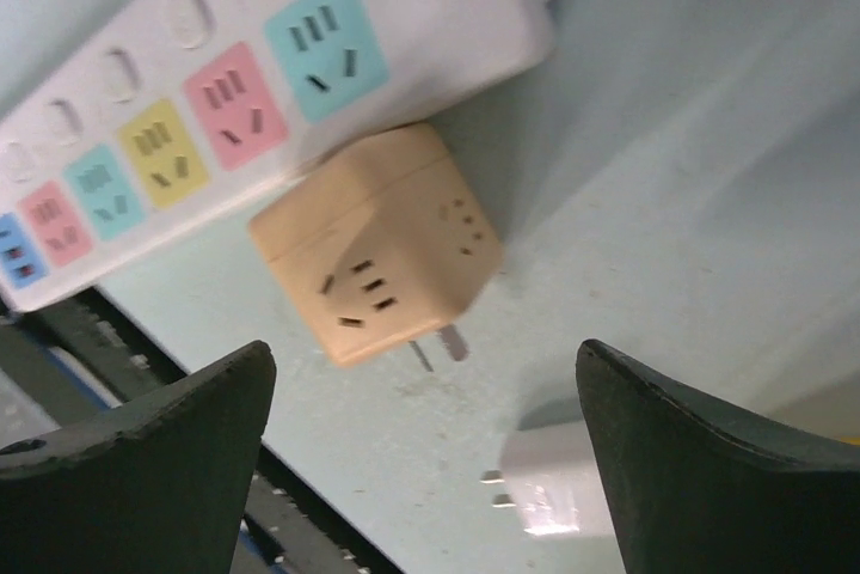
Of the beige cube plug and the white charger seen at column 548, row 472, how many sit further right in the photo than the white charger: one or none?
None.
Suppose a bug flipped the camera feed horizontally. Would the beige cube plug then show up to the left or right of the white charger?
Right.
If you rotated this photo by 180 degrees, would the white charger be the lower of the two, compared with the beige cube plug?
No.
